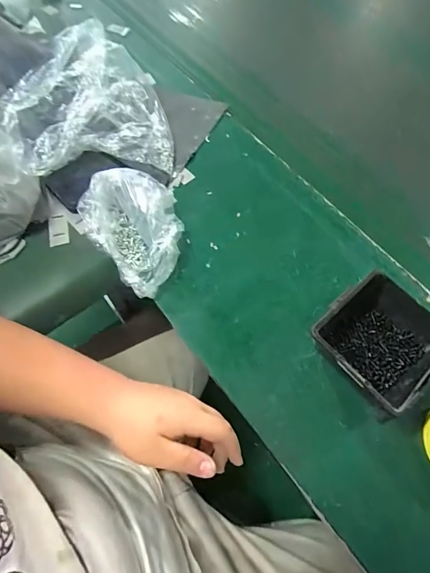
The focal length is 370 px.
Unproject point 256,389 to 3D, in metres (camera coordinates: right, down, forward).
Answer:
(0.048, 0.120, 0.438)

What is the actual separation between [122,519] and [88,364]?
162mm

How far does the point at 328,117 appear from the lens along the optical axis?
1.398 meters

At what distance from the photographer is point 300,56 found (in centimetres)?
123.2

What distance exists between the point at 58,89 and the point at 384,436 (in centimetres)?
62.3

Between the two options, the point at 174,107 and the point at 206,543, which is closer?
the point at 206,543

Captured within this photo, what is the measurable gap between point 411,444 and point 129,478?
1.057 feet

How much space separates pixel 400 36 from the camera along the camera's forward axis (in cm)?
107.9

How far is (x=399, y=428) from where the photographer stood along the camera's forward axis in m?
0.416

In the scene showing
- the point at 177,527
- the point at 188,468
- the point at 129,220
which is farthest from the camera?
the point at 129,220

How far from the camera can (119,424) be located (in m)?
0.367

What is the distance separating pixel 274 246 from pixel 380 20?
3.210 feet

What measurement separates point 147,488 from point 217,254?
30.1 centimetres

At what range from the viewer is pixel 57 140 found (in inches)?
18.89

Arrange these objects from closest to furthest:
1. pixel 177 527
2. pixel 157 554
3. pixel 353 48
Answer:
pixel 157 554
pixel 177 527
pixel 353 48

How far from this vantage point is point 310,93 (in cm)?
134.6

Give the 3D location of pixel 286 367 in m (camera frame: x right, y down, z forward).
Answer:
(0.086, 0.097, 0.451)

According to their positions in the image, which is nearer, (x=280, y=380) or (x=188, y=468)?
(x=188, y=468)

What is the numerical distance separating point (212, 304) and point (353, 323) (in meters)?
0.174

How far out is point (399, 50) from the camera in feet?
3.664

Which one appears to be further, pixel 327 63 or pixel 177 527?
pixel 327 63

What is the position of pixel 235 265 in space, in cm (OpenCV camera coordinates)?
(2.8, -2.9, 50.1)

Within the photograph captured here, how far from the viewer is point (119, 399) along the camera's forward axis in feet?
1.233
